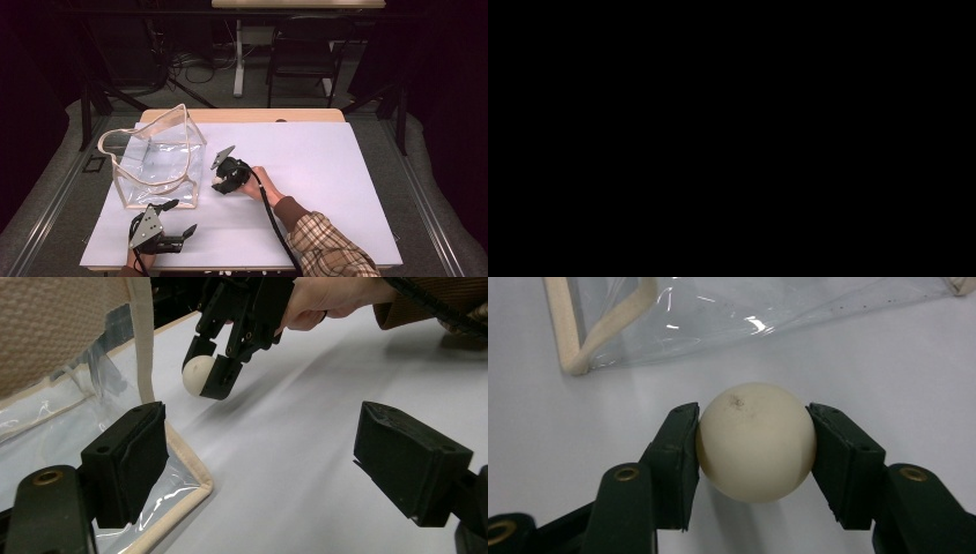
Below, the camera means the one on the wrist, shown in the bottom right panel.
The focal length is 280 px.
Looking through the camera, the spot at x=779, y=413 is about 6.8 cm away.
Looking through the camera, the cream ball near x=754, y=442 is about 6.5 cm away.
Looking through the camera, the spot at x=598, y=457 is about 12.9 cm away.
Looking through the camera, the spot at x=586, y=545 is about 4.7 cm away.
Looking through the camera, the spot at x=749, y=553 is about 12.1 cm away.
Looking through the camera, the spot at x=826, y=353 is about 15.8 cm away.
